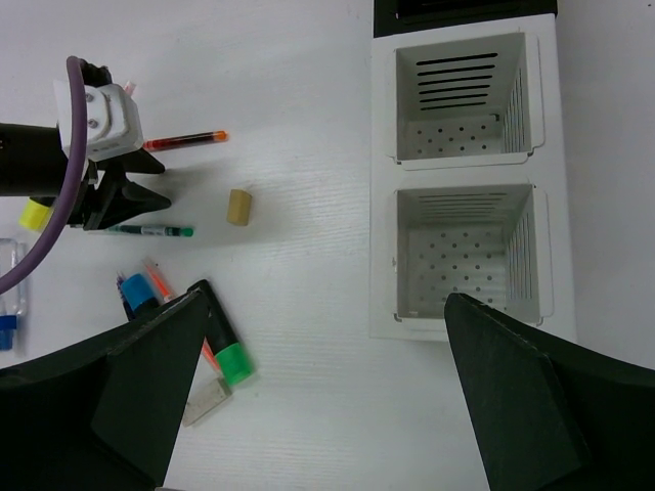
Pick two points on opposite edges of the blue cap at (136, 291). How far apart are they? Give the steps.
Actual size ≈ 2.6 cm
Edge pixels: (126, 297), (148, 285)
Apparent size = sqrt((148 - 126)^2 + (297 - 285)^2) = 25 px
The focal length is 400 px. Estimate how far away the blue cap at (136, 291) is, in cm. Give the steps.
Depth = focal length * actual size / apparent size = 400 * 2.6 / 25 = 41.6 cm
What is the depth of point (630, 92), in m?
0.33
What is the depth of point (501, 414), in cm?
10.0
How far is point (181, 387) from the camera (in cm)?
12.6
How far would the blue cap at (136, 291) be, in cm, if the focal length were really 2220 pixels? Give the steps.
Depth = focal length * actual size / apparent size = 2220 * 2.6 / 25 = 230.9 cm
